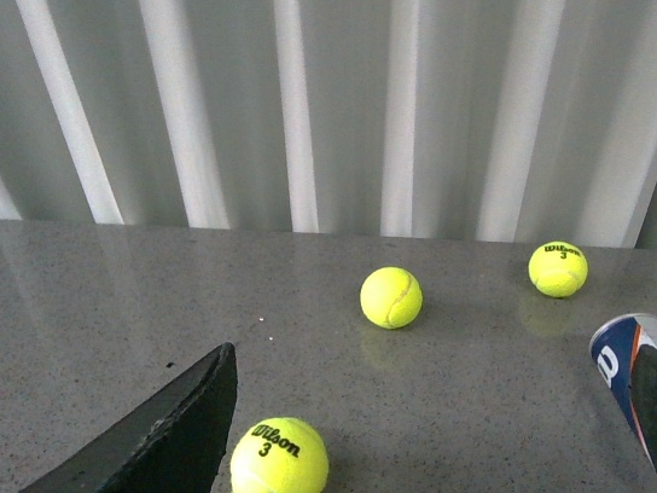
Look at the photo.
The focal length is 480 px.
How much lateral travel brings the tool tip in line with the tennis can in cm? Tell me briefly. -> Approximately 18.1 cm to the right.
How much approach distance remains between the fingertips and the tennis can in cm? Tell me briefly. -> 22.3 cm forward.
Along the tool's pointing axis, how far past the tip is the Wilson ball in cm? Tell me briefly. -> About 12.8 cm.
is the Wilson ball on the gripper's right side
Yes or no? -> No
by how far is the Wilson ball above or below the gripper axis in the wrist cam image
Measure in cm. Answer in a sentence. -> That's 20.3 cm down, gripper frame.
